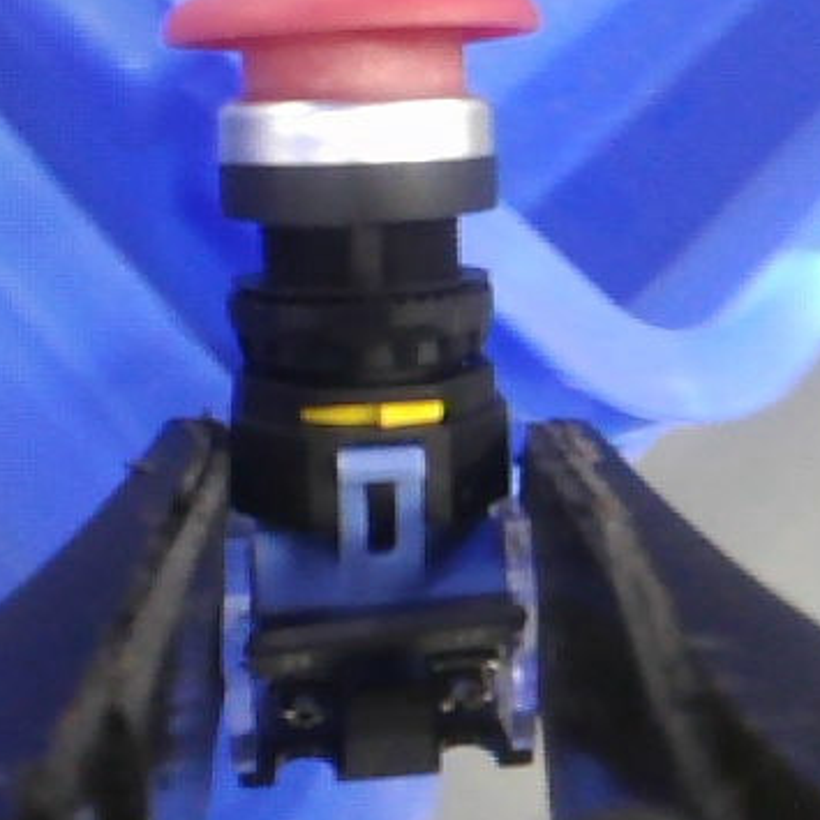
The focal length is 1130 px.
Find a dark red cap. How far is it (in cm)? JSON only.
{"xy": [377, 35], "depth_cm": 10.7}
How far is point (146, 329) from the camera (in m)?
0.178
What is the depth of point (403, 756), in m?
0.108
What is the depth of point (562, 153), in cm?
42.9
